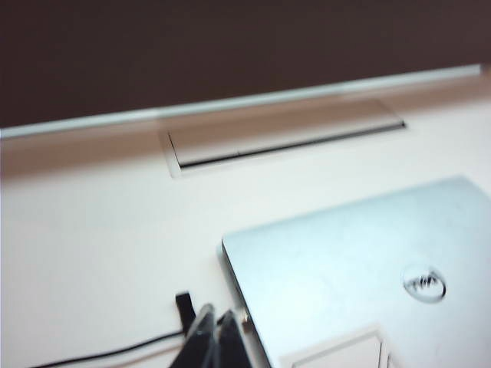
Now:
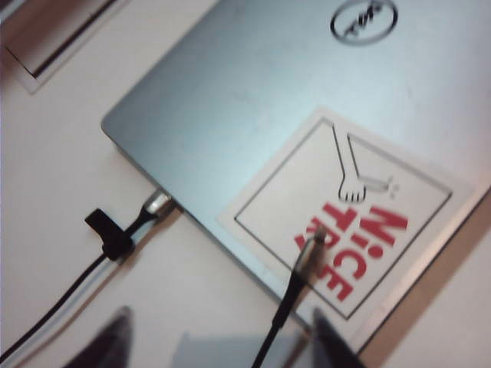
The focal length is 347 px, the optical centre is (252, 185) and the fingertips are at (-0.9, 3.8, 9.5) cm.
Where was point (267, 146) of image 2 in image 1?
[332, 328]
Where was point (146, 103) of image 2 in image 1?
[260, 243]
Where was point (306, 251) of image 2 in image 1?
out of view
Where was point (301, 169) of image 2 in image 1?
[350, 359]
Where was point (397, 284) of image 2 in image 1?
out of view
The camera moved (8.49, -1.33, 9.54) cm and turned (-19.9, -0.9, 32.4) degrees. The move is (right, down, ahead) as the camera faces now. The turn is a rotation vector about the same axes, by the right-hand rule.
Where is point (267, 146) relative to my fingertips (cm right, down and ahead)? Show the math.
In image 1: (332, 328)
Lens distortion: small
Without the rotation = (332, 328) rotated by (19.9, 0.9, -32.4) degrees = (362, 144)
Shift in x = 362 - 267 = 95 px
Pixels from centre = 362 - 252 = 110 px
Depth = (focal length * move right - pixels from centre * move ahead) / shift = (347 * 8.49 - 110 * 9.54) / 95 = (2946.03 - 1049.4) / 95 = 1896.63 / 95 = 20.0 cm
Right of the camera = (x - centre x) * depth / focal length = (267 - 252) * 20.0 / 347 = 0.9 cm
Down from the camera = (y - centre y) * depth / focal length = (146 - 185) * 20.0 / 347 = -2.2 cm
From the fingertips = (right, down, depth) - fingertips = (0.9, -2.2, 20.0) - (-0.9, 3.8, 9.5) = (1.8, -6.0, 10.5) cm
Between the fingers? no
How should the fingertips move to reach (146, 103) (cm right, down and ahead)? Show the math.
In image 1: (260, 243)
Lens distortion: small
Without the rotation = (260, 243) rotated by (19.9, 0.9, -32.4) degrees = (262, 113)
Shift in x = 262 - 146 = 116 px
Pixels from centre = 262 - 252 = 10 px
Depth = (focal length * move right - pixels from centre * move ahead) / shift = (347 * 8.49 - 10 * 9.54) / 116 = (2946.03 - 95.4) / 116 = 2850.63 / 116 = 24.6 cm
Right of the camera: about -7.4 cm
Down from the camera: about -5.7 cm
From the fingertips = (right, down, depth) - fingertips = (-7.4, -5.7, 24.6) - (-0.9, 3.8, 9.5) = (-6.5, -9.5, 15.1) cm
Between the fingers? no
